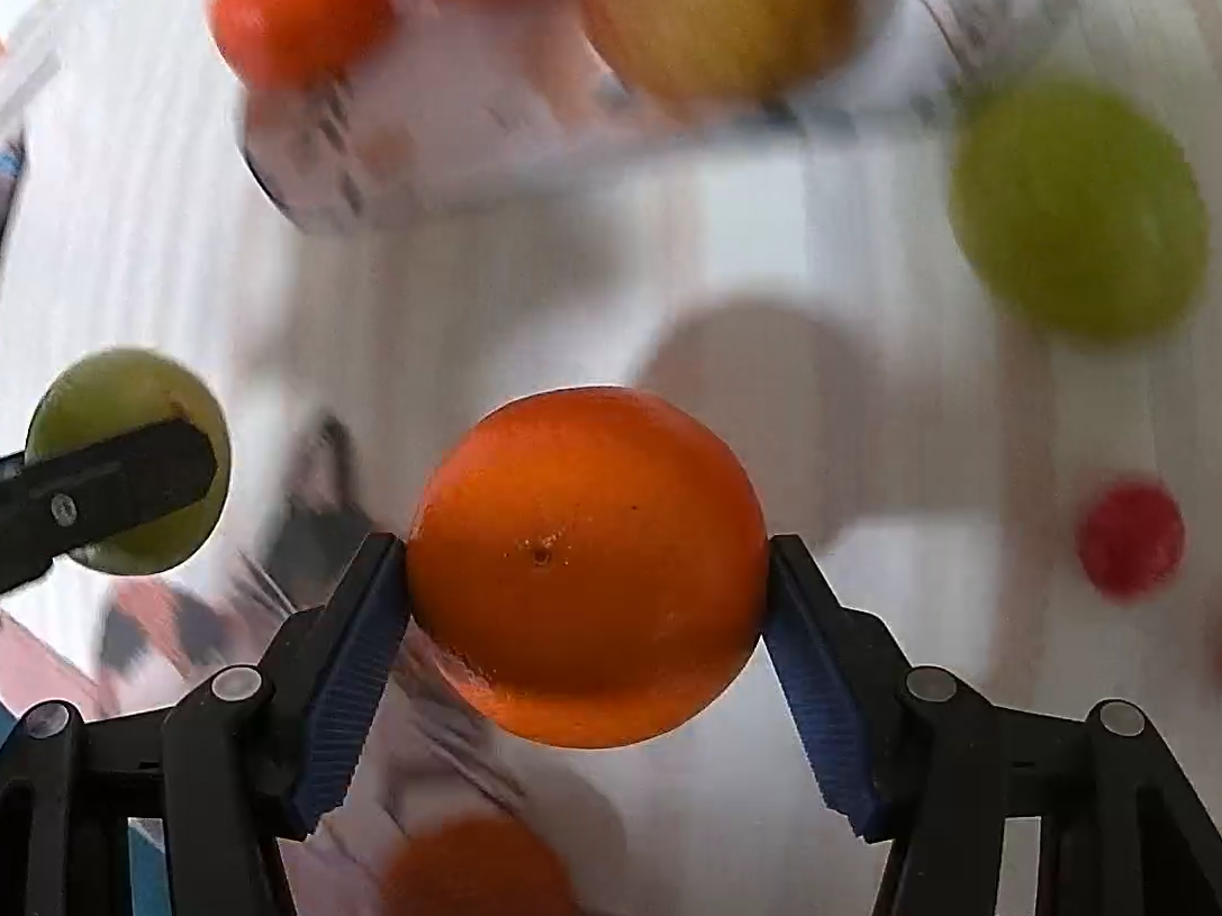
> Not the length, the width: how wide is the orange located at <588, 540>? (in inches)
From the image, the width of the orange located at <588, 540> is estimated at 2.1 inches.
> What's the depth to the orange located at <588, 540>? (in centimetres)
In this image, the depth of the orange located at <588, 540> is roughly 8.9 centimetres.
